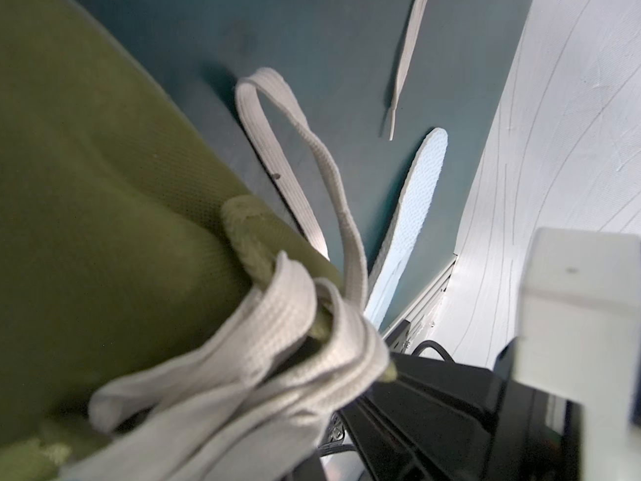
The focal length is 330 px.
Input: In terms of depth, which comes first from the camera: pixel (433,326) or pixel (410,310)? Tell me briefly.
Output: In the depth comparison of pixel (433,326) and pixel (410,310), the closer one is pixel (410,310).
Input: In terms of depth, which comes first from the camera: pixel (338,80) or pixel (214,423)? Tell me briefly.
Output: In the depth comparison of pixel (338,80) and pixel (214,423), the closer one is pixel (214,423).
Input: In terms of depth, which comes first from the camera: pixel (373,280) or pixel (314,58)? Tell me briefly.
Output: In the depth comparison of pixel (373,280) and pixel (314,58), the closer one is pixel (314,58).
Input: Is pixel (466,77) more than 20cm from where the picture was taken?
Output: Yes
Input: Distance of pixel (466,77) relative to pixel (410,310)? Round it. Tell me briefly.
Output: Straight-line distance, pixel (410,310) to pixel (466,77): 29cm.
Input: Pixel (214,423) is how far from pixel (314,58)? Round it. Tell me briefly.
Output: The vector from pixel (314,58) to pixel (214,423) has a length of 15cm.
